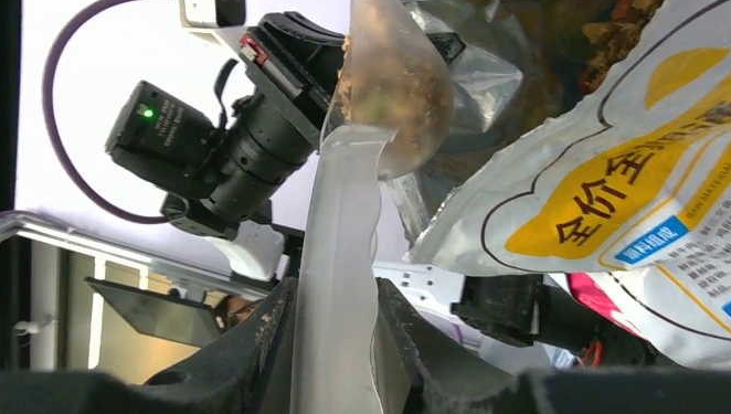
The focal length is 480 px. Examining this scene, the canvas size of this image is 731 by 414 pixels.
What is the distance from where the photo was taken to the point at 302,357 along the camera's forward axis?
12.1cm

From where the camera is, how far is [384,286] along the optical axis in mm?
132

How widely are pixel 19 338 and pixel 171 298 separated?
224.3 centimetres

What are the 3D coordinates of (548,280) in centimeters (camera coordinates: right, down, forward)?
(19.6, 8.0, 52.3)

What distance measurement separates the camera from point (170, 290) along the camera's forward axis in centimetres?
83.5

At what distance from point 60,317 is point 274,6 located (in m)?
2.420

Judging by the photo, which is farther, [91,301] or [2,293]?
[91,301]

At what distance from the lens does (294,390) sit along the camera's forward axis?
117 millimetres

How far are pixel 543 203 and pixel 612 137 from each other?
46mm

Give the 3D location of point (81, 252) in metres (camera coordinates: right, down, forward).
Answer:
(-0.521, 0.083, 0.838)

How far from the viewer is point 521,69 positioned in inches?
12.29

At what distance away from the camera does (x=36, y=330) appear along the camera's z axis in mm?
2359

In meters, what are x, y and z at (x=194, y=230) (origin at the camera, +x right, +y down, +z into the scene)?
(-0.151, 0.021, 0.414)

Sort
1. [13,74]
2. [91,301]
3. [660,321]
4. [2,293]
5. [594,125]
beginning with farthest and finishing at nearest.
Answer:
[91,301]
[2,293]
[13,74]
[660,321]
[594,125]

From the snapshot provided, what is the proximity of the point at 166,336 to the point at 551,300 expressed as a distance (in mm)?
733

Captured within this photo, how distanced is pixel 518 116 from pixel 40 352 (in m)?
2.934

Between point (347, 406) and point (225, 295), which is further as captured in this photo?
point (225, 295)

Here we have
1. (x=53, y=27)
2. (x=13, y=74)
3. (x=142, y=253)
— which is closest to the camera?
(x=53, y=27)

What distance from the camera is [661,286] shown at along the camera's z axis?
0.232 m

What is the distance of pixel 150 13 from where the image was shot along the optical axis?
2.386 ft

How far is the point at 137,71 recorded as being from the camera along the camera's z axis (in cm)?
75.2

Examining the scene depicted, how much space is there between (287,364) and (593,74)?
1.035ft
